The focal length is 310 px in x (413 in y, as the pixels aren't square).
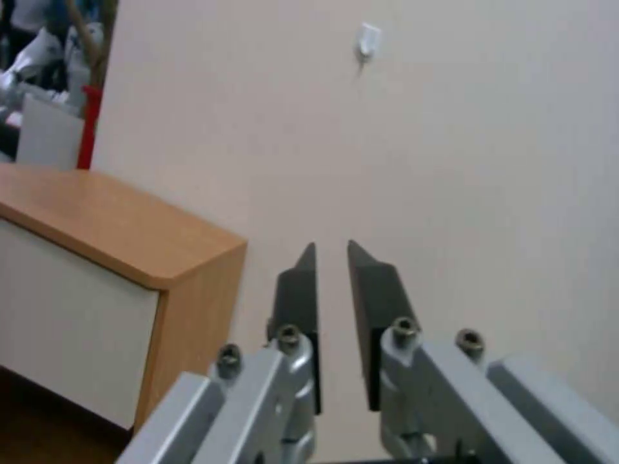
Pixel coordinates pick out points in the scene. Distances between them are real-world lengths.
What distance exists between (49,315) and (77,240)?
0.08 m

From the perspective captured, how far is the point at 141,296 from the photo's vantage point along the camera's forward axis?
35.1cm

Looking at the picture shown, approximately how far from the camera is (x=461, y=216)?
57.3 cm

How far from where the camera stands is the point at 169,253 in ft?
1.41

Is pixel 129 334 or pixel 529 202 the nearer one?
pixel 129 334

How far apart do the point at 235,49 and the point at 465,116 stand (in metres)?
0.45

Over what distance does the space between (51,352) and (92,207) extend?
17.1 cm

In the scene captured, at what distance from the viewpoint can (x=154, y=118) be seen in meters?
0.65

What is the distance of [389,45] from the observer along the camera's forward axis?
0.57 metres

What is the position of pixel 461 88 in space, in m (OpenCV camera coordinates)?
(0.273, -0.195, 0.560)

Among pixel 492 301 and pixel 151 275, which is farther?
pixel 492 301

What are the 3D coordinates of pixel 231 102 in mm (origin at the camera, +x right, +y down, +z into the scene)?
(-156, -196, 623)

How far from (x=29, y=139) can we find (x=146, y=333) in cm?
88.8

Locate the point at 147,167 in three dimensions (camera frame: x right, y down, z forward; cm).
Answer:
(-34.1, -10.4, 65.6)

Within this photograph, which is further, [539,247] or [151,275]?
[539,247]

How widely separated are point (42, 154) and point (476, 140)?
1131mm

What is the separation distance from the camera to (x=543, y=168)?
54.7cm

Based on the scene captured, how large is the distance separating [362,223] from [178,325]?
349mm

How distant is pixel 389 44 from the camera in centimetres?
57.3

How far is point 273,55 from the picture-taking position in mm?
606

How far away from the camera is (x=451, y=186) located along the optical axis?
0.57 metres
